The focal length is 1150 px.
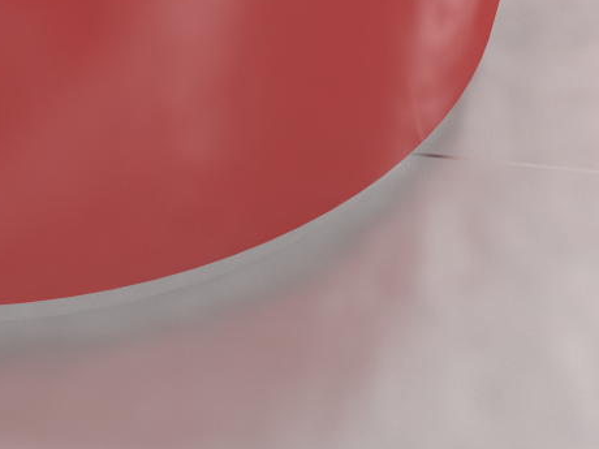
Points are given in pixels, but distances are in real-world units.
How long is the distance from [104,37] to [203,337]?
66cm

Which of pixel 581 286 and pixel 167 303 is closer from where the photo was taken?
pixel 167 303

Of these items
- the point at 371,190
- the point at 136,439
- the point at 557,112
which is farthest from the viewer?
the point at 557,112

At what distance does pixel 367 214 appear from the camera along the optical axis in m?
2.29

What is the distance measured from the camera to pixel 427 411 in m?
1.98

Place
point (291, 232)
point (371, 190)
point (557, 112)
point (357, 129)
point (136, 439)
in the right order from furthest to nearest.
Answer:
point (557, 112) → point (371, 190) → point (291, 232) → point (357, 129) → point (136, 439)

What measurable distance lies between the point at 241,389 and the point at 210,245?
254 mm

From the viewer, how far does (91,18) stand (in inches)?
60.9

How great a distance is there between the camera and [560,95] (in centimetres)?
260

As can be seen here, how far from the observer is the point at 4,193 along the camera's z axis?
1735mm

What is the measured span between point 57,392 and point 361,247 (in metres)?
0.65

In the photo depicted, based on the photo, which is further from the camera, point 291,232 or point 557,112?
point 557,112

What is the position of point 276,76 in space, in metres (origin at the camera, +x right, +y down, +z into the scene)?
(-0.04, -0.23, 1.79)

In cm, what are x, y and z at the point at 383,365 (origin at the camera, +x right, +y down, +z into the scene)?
(15, 25, 204)

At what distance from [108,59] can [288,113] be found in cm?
36

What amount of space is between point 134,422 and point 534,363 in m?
0.72

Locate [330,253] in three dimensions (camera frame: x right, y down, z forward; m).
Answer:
(0.06, 0.05, 2.21)

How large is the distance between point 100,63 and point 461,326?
0.87 meters

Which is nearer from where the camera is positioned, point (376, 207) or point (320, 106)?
point (320, 106)

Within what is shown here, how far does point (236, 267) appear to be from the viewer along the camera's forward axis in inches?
84.9

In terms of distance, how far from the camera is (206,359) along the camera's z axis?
6.58 feet

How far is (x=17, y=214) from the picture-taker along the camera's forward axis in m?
1.77

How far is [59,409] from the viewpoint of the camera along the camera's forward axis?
6.25 feet
